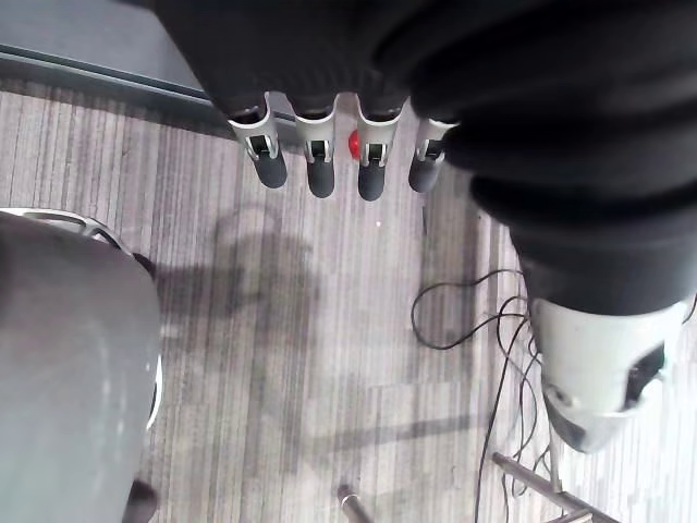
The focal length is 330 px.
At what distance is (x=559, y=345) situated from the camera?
3.69 inches

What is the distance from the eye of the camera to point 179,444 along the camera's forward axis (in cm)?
54.0

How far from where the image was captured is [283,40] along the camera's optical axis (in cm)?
6.9

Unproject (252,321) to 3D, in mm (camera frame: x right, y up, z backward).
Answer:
(-189, -91, -586)

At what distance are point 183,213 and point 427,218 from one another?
476mm

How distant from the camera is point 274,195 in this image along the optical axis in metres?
0.60

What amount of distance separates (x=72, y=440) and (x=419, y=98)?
16.8 cm

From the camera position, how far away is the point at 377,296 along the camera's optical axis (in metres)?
0.68

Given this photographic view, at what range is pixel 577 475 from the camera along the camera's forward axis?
0.89 metres

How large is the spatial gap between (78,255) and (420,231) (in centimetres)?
63.5

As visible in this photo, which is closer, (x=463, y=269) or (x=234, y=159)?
(x=234, y=159)

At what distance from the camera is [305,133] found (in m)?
0.14

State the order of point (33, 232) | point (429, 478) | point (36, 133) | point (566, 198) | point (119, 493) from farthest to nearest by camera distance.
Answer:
point (429, 478) > point (36, 133) > point (119, 493) > point (33, 232) > point (566, 198)

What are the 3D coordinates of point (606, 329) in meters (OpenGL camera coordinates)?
(0.061, -0.015, -0.083)

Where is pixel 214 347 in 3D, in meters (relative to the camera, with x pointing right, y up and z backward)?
(-0.245, -0.129, -0.563)

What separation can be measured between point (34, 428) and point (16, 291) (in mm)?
47

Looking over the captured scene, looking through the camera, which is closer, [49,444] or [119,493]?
[49,444]

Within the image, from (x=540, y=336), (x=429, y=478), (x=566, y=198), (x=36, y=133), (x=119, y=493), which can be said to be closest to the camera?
(x=566, y=198)

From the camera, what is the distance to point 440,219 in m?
0.74

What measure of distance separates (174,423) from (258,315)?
8.37 inches

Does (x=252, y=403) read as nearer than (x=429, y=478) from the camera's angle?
Yes

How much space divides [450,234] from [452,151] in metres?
0.71

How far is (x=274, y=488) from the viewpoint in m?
0.60
